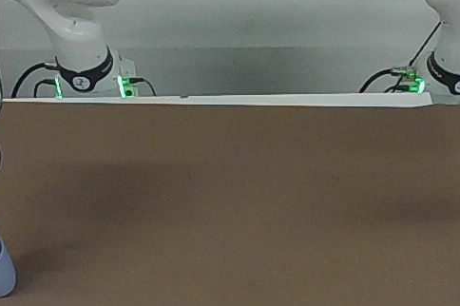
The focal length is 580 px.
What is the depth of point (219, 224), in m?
1.065
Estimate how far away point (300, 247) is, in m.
1.038
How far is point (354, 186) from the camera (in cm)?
112.2
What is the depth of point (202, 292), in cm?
98.3
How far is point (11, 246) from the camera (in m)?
1.023
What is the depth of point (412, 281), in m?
1.004
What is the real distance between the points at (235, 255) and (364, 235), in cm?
23.7
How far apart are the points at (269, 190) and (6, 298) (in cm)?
49.6
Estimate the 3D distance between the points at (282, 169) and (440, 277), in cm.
35.8
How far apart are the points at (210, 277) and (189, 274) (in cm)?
3.6
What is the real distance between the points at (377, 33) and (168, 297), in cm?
125.4
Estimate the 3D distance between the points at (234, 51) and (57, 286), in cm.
115.4
